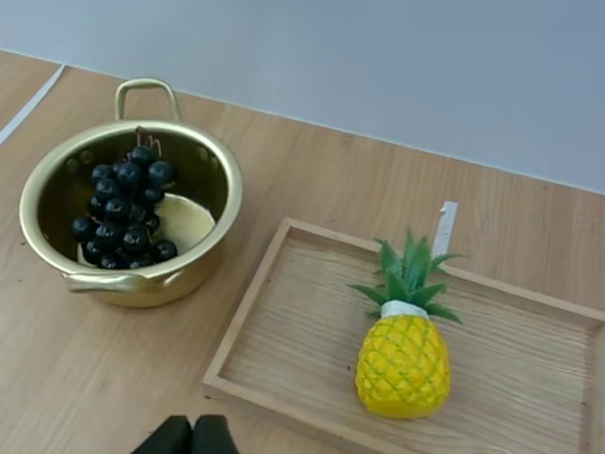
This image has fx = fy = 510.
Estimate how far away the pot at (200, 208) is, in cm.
42.1
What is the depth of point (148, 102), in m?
0.539
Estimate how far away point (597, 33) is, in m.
0.357
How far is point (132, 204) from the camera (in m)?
0.393
